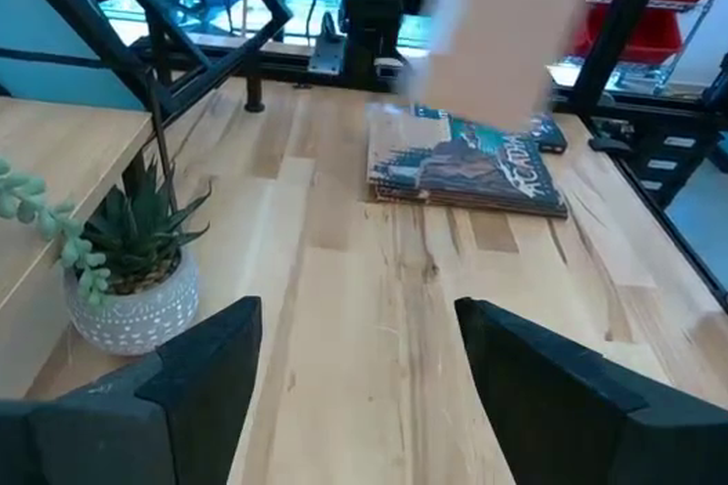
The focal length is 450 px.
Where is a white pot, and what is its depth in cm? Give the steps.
Pixel: (144, 318)
Edge pixels: (72, 317), (196, 296)
Size in the image = √((196 - 72)² + (317 - 296)²) = 126 px
Actual size ≈ 8.8 cm
Depth = focal length × actual size / size in the image = 450 × 8.8 / 126 = 31.4 cm
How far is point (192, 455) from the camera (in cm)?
6.6
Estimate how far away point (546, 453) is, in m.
0.073
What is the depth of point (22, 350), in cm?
34.4
